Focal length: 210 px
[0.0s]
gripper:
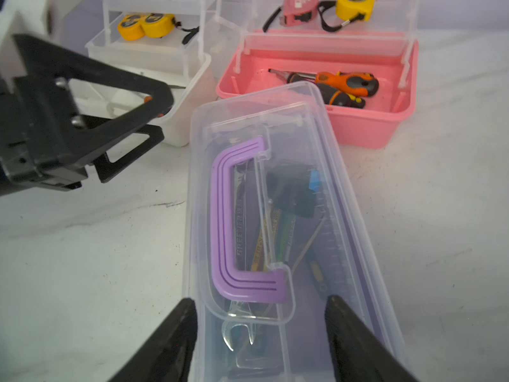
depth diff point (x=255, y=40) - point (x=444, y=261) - 11.2 cm
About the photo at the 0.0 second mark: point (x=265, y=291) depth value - 15.2 cm
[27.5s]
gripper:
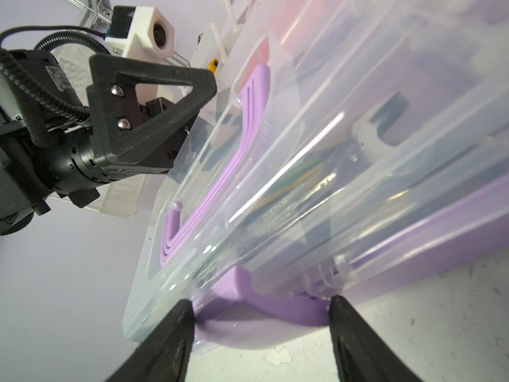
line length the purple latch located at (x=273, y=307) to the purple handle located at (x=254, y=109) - 6.9 cm
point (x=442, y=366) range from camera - 10.8 cm
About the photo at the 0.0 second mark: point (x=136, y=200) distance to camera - 36.3 cm
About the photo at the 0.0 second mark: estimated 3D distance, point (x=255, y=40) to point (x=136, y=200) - 31.8 cm
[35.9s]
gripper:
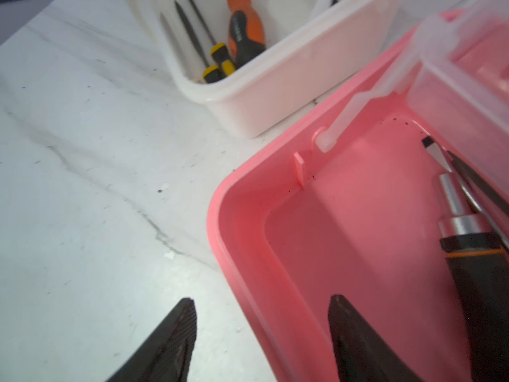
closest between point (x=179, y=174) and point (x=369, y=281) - Point (x=369, y=281)
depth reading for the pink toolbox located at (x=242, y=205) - 13.9 cm
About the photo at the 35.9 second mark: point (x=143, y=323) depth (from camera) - 17.2 cm
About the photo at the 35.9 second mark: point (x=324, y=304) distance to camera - 14.4 cm
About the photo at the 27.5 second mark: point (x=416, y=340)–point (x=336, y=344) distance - 6.8 cm
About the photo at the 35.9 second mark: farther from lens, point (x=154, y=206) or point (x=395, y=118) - Point (x=154, y=206)
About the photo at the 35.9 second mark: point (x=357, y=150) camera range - 16.2 cm
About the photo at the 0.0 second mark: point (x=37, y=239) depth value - 36.8 cm
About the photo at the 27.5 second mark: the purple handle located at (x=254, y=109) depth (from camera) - 7.8 cm
